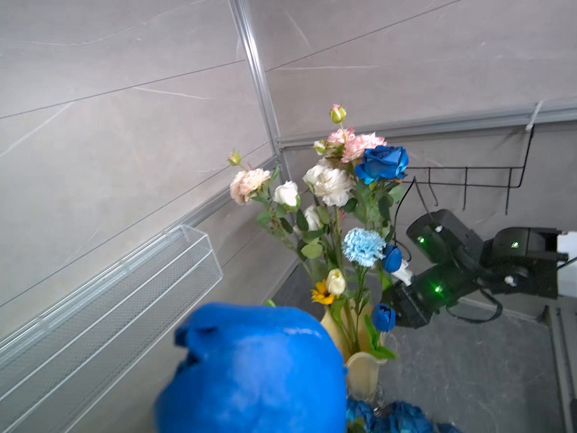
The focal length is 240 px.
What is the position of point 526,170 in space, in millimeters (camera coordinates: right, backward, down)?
(509, -551, -94)

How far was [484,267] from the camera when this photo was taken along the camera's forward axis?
357 mm

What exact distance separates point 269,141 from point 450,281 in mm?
662

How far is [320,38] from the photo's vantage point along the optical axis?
2.074 ft

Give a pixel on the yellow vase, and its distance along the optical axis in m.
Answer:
(362, 371), 0.471 m

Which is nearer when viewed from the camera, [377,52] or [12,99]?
[12,99]

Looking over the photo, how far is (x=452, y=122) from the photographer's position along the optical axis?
0.56m

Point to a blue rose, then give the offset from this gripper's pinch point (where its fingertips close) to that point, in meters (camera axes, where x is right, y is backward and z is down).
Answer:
(382, 162), offset (0.146, -0.275, -0.123)

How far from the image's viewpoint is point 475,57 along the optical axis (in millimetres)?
498

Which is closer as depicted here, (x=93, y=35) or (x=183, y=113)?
(x=93, y=35)

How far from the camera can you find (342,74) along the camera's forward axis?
0.65 metres

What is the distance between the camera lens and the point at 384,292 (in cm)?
47.2

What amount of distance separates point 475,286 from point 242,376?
412 mm

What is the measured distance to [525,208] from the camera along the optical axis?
0.59 meters

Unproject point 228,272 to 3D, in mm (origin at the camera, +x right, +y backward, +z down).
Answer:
(-198, -780, 168)

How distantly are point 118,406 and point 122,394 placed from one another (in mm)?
24

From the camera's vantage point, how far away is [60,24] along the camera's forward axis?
397 millimetres

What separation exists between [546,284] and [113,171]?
73.2cm

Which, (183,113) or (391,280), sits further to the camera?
(183,113)
